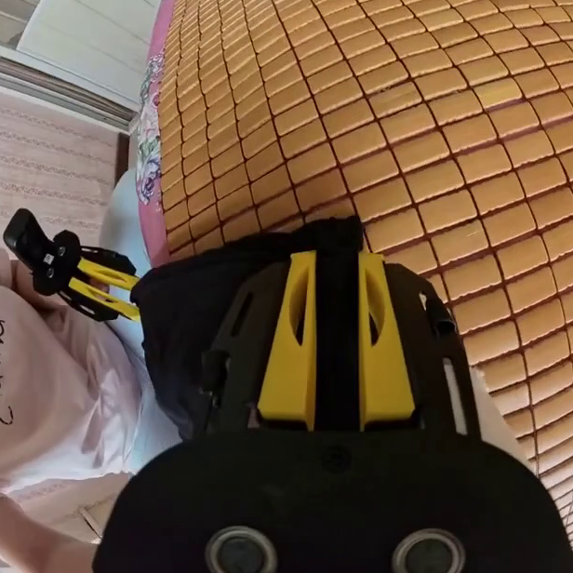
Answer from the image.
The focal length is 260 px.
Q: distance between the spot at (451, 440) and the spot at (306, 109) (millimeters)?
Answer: 250 millimeters
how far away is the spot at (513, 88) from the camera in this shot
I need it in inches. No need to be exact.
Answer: 4 inches
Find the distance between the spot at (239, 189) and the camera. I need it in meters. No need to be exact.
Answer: 0.24 meters
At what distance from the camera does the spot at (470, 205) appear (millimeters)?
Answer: 148 millimeters
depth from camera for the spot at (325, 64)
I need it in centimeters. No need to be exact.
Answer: 19 centimeters
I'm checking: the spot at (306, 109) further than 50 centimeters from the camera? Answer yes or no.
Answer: no
